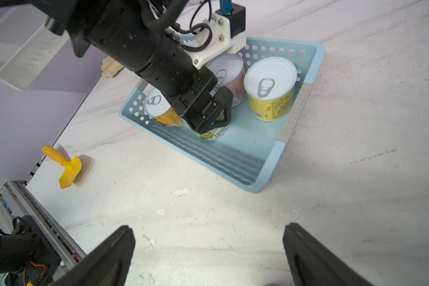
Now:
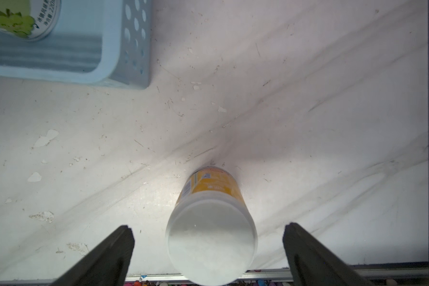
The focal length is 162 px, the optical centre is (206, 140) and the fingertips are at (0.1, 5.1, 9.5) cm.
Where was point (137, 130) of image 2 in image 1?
[237, 218]
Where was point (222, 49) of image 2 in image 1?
[325, 193]
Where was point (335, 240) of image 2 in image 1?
out of view
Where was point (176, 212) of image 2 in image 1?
out of view
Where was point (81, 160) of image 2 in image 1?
[192, 217]
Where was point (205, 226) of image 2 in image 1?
out of view
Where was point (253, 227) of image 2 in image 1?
out of view
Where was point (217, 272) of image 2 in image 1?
out of view
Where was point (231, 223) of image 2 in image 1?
out of view
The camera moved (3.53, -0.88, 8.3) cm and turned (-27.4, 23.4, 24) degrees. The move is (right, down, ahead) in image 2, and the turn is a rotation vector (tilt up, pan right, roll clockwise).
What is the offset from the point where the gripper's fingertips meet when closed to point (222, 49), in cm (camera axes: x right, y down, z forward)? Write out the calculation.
Match in image 1: (325, 193)
Lens distortion: small, but non-square pixels can throw off triangulation
Depth ≈ 17.1 cm
Right of the camera ≈ 1.6 cm
Down from the camera ≈ -9.0 cm
Offset = (right, down, depth) − fingertips = (1.6, -9.0, 17.1) − (0.1, 5.1, 9.5) = (1.5, -14.1, 7.6) cm
Between the fingers? no
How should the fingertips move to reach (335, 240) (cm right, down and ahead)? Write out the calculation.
Match in image 1: out of view, so can't triangulate
Depth ≈ 19.1 cm
Right of the camera ≈ 15.2 cm
Down from the camera ≈ 11.0 cm
Offset = (right, down, depth) − fingertips = (15.2, 11.0, 19.1) − (0.1, 5.1, 9.5) = (15.1, 5.9, 9.6) cm
Between the fingers? no
